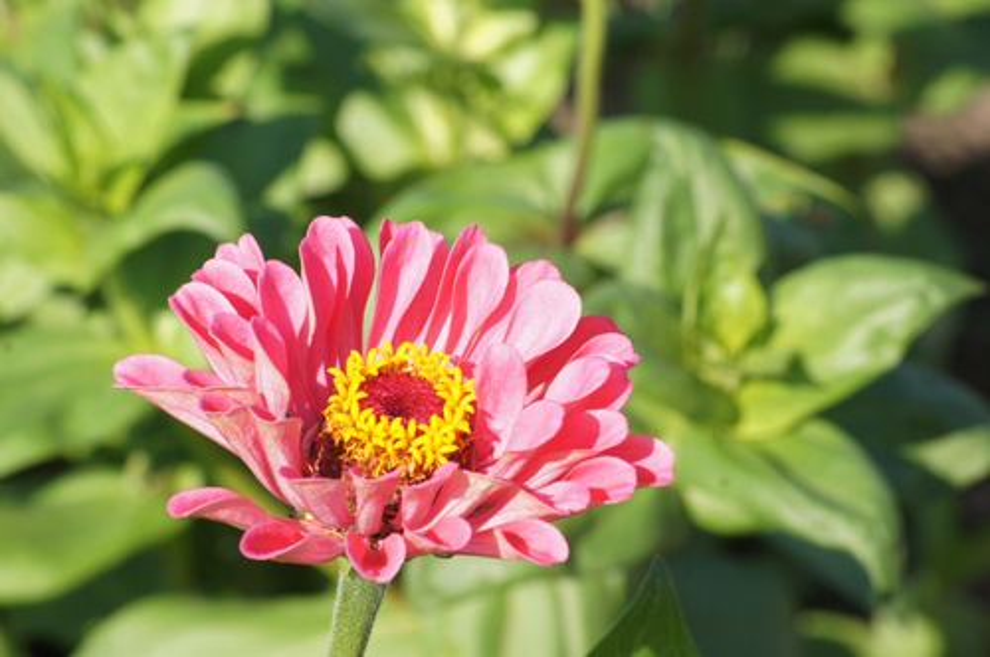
Between the pink zinnia flower at (400, 400) and the pale pink petal at (333, 299), the distance is 1.6 centimetres.
Edge to edge, the yellow disc florets at (396, 412) spans 2.1 centimetres.
In the real world, the longest dimension of the pink zinnia flower at (400, 400) is about 7.0 centimetres.
